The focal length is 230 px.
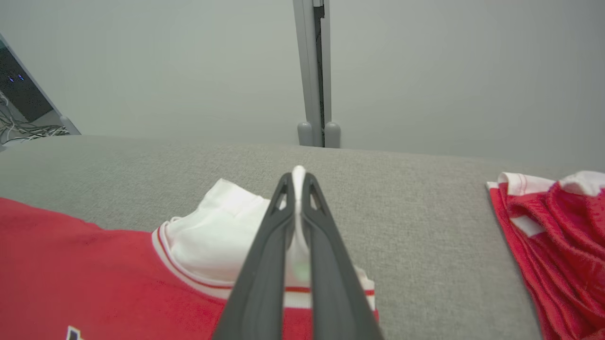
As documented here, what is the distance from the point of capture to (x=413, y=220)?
0.648ft

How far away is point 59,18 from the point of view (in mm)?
579

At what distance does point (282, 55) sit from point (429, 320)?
50.9cm

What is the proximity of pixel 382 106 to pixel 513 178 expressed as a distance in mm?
351

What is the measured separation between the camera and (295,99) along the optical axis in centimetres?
56.0

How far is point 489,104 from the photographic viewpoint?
455 millimetres

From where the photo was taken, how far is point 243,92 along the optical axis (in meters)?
0.581

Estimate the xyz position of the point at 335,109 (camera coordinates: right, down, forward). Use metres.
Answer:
(0.082, -0.138, 0.556)

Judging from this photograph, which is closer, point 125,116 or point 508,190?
point 508,190

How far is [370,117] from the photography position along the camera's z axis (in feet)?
1.787

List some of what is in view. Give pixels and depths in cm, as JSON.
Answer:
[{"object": "vertical post", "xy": [315, 71], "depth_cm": 51.2}]

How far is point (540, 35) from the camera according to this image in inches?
14.31

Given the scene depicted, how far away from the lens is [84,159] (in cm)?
34.5

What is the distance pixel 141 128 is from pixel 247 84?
46.7 centimetres

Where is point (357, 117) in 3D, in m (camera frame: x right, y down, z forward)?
(0.135, -0.118, 0.556)

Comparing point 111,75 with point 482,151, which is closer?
point 482,151

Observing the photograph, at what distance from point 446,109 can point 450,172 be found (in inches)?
12.06

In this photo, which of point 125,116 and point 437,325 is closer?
point 437,325
